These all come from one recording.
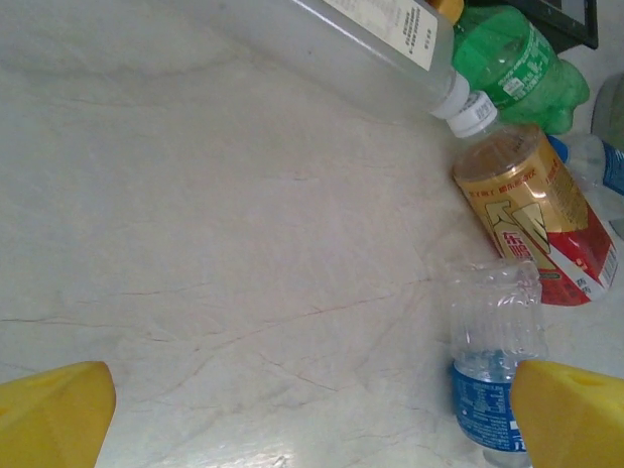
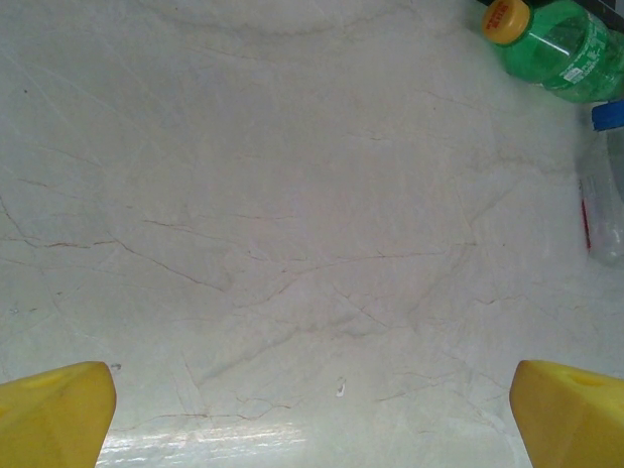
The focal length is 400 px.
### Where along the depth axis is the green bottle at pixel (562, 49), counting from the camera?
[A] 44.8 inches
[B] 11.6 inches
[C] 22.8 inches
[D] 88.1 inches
B

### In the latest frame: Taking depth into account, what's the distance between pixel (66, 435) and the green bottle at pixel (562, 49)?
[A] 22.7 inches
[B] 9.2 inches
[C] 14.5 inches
C

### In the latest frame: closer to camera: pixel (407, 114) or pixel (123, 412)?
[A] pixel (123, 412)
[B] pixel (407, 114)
A

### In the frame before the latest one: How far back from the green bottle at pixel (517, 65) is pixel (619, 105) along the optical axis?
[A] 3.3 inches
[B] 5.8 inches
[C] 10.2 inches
B

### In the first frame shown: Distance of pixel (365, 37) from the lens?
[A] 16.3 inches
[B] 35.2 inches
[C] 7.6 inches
C

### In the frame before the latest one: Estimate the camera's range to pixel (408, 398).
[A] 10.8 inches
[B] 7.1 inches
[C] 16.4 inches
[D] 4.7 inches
A

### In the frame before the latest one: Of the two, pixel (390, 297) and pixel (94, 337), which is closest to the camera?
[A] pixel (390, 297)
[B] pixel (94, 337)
B

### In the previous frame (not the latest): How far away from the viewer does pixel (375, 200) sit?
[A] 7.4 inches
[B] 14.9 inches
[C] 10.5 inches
C

